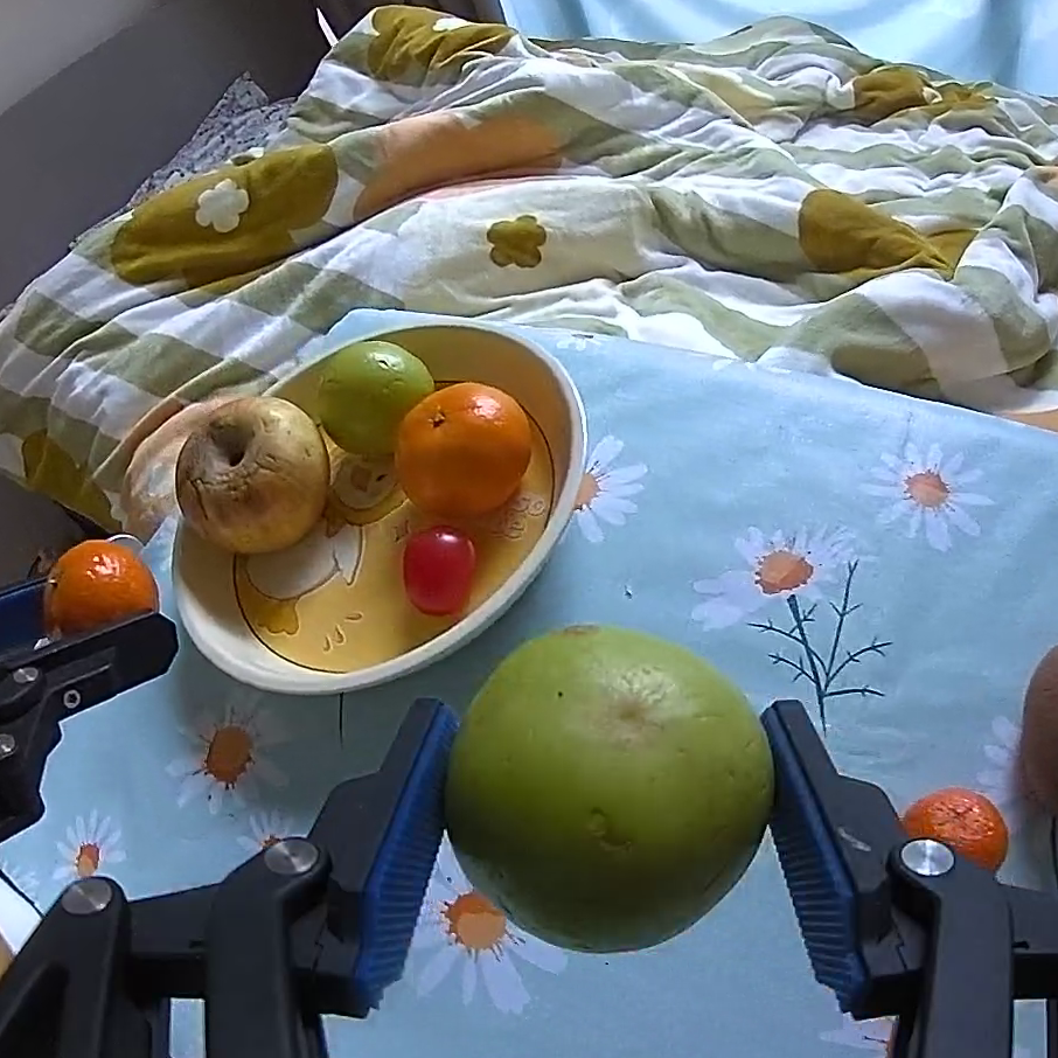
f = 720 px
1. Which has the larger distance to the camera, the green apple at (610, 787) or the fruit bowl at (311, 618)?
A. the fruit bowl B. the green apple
A
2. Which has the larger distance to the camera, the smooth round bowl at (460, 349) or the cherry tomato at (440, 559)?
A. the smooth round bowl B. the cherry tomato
A
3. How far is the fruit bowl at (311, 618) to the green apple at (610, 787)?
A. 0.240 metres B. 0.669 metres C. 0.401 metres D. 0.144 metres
A
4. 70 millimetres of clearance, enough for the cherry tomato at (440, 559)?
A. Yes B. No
A
